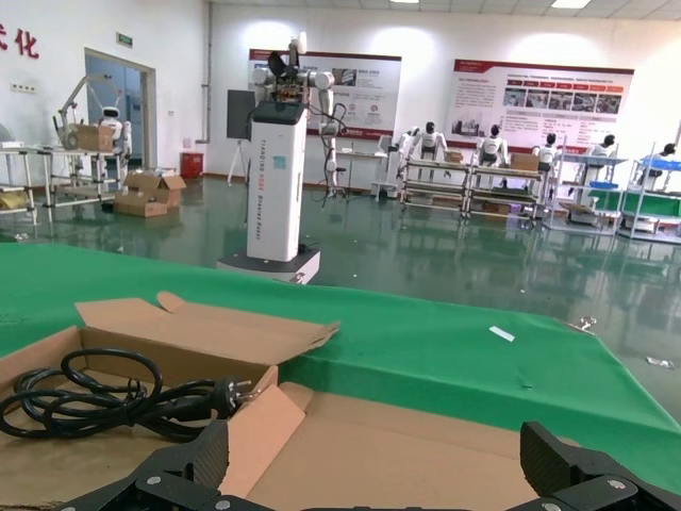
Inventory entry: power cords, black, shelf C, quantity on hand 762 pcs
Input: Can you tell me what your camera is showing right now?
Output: A gripper is held over a table with a green cover and an open cardboard box containing a coiled black cable, in a large room with several robots, shelves and wall posters.
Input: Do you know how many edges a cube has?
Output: A cube has 12 edges.
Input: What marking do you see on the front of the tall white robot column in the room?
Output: Vertical lettering, partly red
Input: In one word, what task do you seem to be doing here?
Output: Unpacking
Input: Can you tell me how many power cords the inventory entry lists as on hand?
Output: 762 pcs
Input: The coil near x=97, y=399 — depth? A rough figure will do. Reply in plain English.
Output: Seen from the camera, the coil near x=97, y=399 lies at a depth of 38 centimetres.
